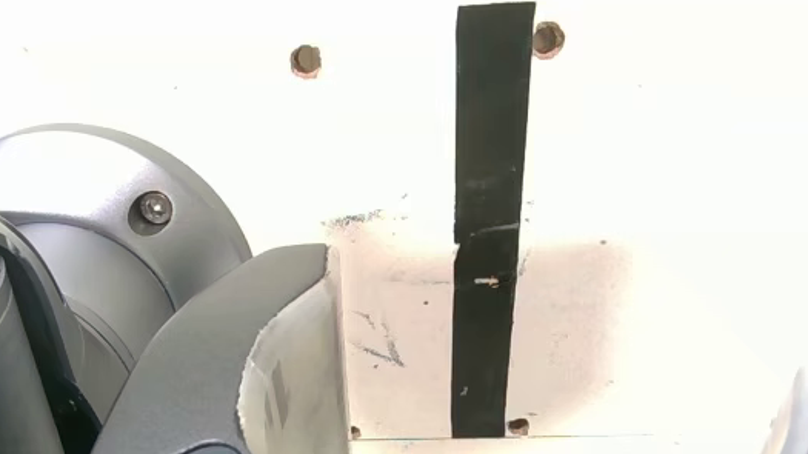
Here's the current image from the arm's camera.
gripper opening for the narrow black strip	2 cm.
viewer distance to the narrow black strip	18 cm.
